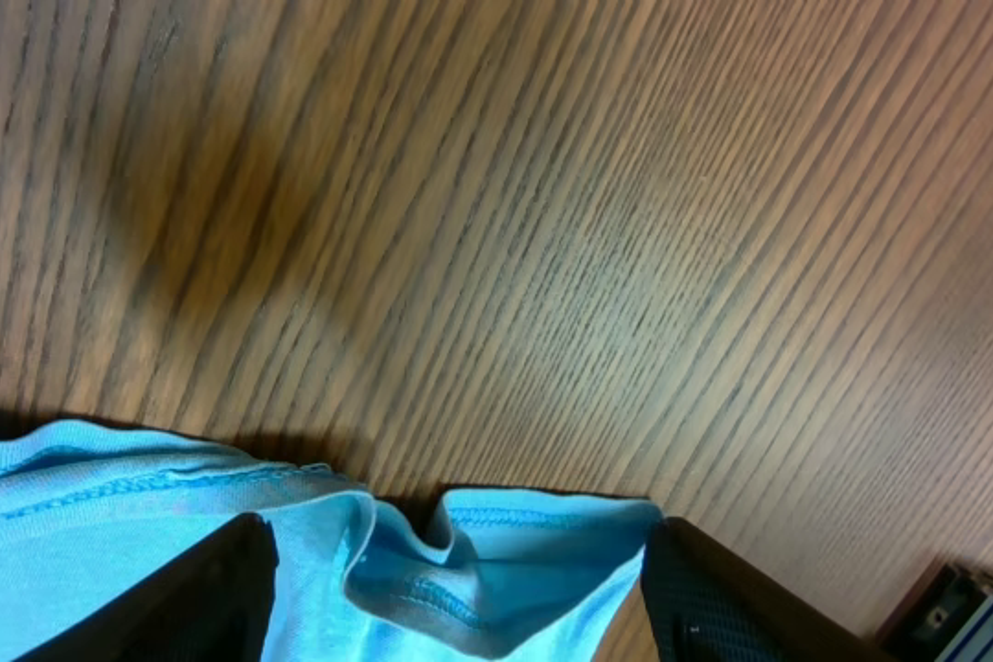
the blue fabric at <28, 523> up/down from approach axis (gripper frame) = 1.5 in down
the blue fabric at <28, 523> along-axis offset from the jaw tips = 1.8 in
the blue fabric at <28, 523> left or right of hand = left
